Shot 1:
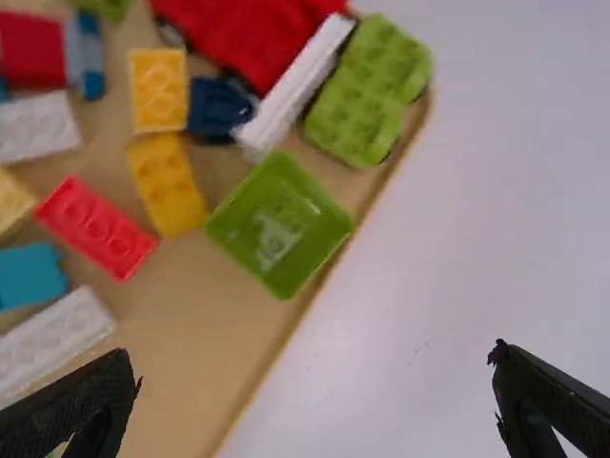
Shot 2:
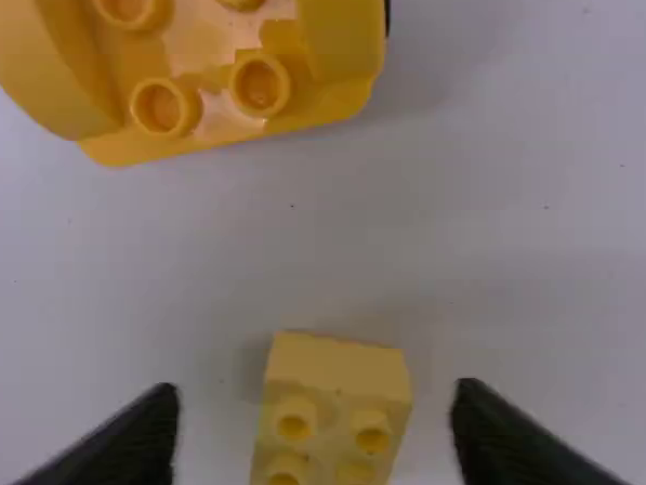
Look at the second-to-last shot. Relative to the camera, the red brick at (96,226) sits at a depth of 22 centimetres.
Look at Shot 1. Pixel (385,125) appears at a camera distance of 24 centimetres.
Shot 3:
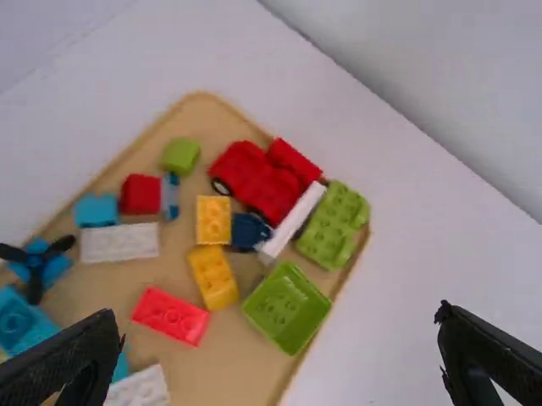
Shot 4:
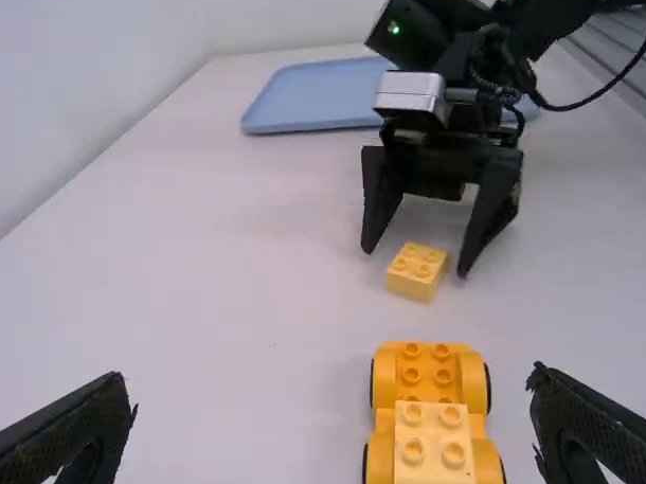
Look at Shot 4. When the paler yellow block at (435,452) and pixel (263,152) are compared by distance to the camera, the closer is the paler yellow block at (435,452).
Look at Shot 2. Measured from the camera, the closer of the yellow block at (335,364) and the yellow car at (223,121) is the yellow car.
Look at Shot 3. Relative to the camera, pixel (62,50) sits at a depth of 36 centimetres.
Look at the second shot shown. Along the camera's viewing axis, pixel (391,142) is 9 centimetres out.
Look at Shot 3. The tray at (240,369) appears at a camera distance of 31 centimetres.
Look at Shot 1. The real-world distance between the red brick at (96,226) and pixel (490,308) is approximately 28 centimetres.
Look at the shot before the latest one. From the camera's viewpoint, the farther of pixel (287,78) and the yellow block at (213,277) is pixel (287,78).
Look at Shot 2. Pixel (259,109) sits 7 centimetres from the camera.
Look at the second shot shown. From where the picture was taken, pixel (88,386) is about 11 centimetres away.
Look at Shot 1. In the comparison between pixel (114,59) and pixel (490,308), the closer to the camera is pixel (114,59).
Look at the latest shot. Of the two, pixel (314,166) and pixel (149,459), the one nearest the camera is pixel (149,459).
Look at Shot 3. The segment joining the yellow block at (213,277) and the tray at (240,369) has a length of 9 centimetres.
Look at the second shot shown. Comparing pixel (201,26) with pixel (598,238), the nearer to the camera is pixel (201,26).
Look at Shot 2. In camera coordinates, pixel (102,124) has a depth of 7 centimetres.
